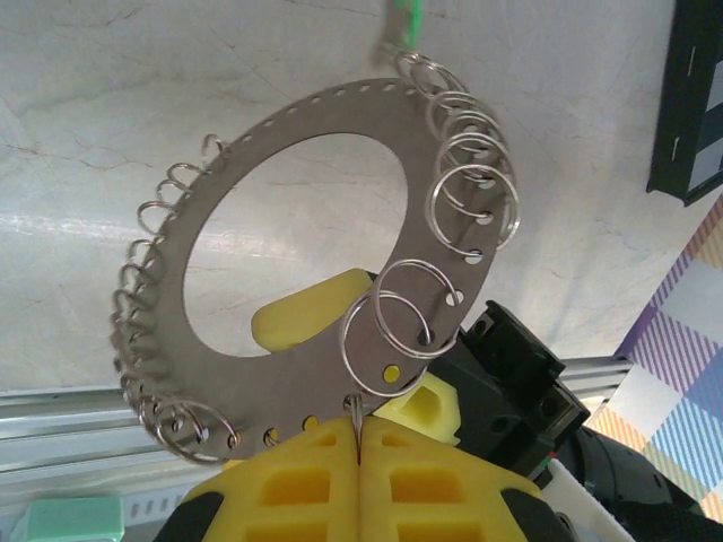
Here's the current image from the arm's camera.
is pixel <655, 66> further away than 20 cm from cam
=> yes
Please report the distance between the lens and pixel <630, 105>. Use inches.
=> 15.1
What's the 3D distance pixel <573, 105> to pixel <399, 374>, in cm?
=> 33.3
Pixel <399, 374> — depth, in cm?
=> 11.2
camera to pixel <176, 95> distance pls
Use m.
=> 0.226
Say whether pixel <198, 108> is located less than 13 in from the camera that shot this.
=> yes
